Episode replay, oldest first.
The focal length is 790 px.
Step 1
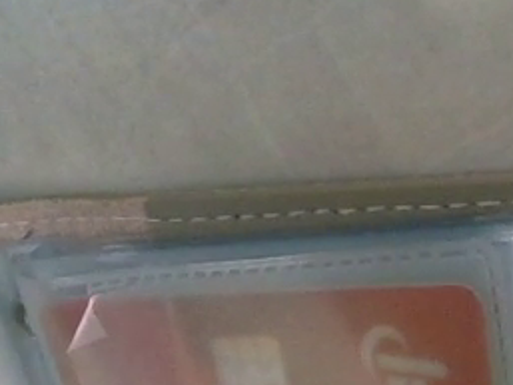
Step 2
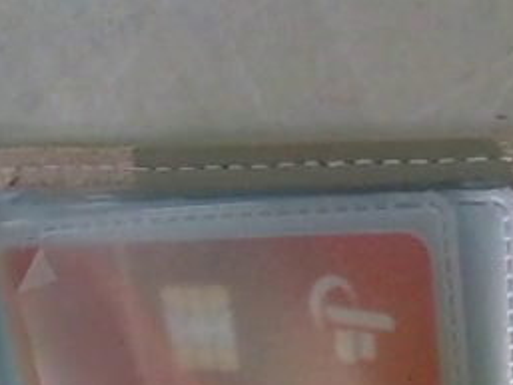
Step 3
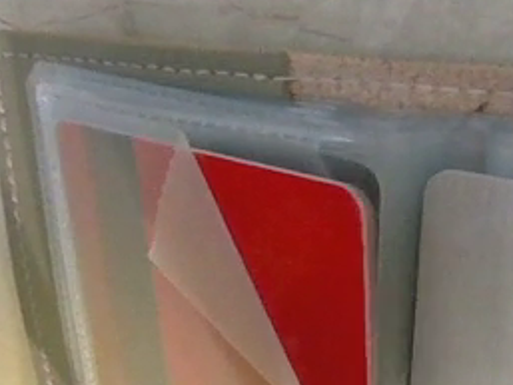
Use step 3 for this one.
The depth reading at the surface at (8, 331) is 15.7 centimetres.
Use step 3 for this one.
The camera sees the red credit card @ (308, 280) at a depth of 9.6 centimetres.
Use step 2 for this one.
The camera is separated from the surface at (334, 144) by 9.0 centimetres.
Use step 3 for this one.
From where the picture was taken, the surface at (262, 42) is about 10.5 centimetres away.
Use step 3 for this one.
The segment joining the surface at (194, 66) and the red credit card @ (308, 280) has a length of 3.6 centimetres.
